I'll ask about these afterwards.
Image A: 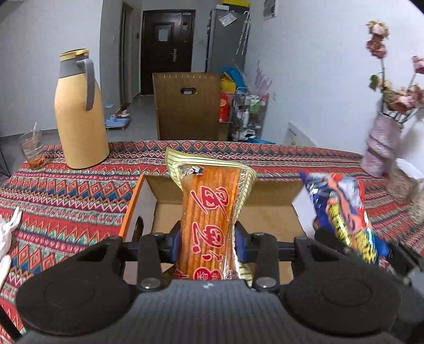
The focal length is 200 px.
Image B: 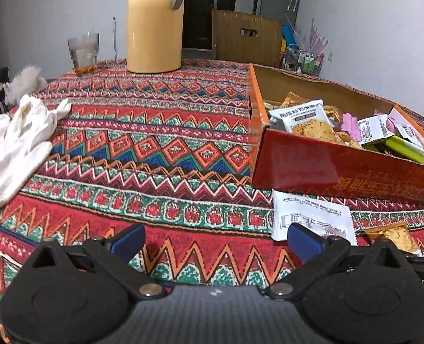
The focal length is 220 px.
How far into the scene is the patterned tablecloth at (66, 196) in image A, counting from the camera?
It's roughly 0.365 m from the lens.
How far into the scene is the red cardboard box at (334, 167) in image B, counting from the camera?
0.189 m from the camera.
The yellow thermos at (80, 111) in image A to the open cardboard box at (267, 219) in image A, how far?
They're about 0.487 m apart.
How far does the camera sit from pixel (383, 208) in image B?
I'd estimate 0.211 m.
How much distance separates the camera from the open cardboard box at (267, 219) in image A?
Around 0.372 m.
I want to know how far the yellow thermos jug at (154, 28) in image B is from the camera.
About 0.406 m.
